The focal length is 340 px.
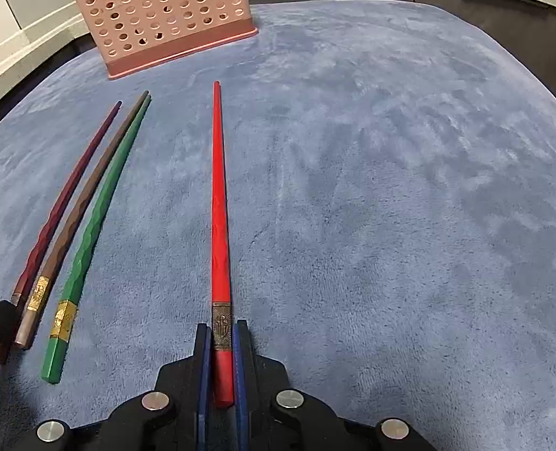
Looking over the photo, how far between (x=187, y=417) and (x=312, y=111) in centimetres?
19.5

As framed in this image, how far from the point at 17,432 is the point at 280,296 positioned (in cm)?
13.3

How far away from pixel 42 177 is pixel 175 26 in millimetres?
220

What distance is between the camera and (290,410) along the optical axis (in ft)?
0.227

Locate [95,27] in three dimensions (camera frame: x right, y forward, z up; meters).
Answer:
(-0.189, 0.288, 0.226)

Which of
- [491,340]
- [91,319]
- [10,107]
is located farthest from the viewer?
[10,107]

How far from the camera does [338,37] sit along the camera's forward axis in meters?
0.313

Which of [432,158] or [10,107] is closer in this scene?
[432,158]

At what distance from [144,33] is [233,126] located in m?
0.209

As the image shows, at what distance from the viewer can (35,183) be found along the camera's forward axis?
0.214 meters

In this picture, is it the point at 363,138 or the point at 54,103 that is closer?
the point at 363,138

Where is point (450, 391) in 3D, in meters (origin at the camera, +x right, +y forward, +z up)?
(0.062, 0.097, -0.055)

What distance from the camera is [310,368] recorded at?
110 mm

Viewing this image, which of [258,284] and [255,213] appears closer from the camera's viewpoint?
[258,284]

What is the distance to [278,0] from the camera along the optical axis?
0.610m

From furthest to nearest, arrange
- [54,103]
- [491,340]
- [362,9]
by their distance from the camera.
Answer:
[362,9], [54,103], [491,340]

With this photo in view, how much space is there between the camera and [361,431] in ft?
0.222

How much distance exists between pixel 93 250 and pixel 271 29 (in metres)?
0.336

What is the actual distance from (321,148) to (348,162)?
0.020m

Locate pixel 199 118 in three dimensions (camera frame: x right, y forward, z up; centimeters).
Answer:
(-5.3, 22.8, 7.7)

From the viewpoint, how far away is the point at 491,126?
18.8 centimetres

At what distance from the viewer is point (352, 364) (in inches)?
4.30

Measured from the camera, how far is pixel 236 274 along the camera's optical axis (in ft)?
0.457
